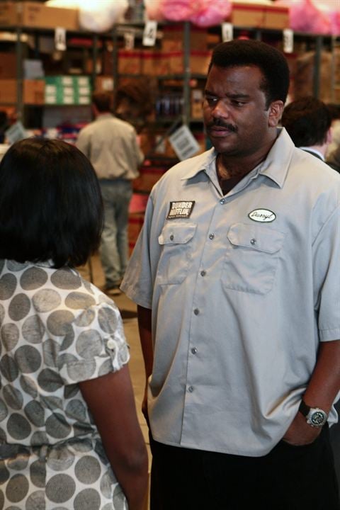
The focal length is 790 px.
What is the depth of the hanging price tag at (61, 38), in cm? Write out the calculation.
Endpoints: (59, 27), (60, 51)
Actual span: about 25.3 cm
Apparent span = sqrt((60 - 59)^2 + (51 - 27)^2) = 24 px
Depth = focal length * actual span / apparent span = 790 * 25.3 / 24 = 832.8 cm
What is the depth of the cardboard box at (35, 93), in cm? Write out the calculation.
Endpoints: (33, 79), (33, 104)
Actual span: about 27.4 cm
Apparent span = 104 - 79 = 25 px
Depth = focal length * actual span / apparent span = 790 * 27.4 / 25 = 865.8 cm
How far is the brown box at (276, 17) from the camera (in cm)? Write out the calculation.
Endpoints: (264, 17), (289, 17)
Actual span: about 24.8 cm
Apparent span = 289 - 264 = 25 px
Depth = focal length * actual span / apparent span = 790 * 24.8 / 25 = 783.7 cm
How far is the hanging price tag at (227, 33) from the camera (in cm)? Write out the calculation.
Endpoints: (226, 22), (227, 41)
Actual span: about 18.7 cm
Apparent span = sqrt((227 - 226)^2 + (41 - 22)^2) = 19 px
Depth = focal length * actual span / apparent span = 790 * 18.7 / 19 = 777.5 cm
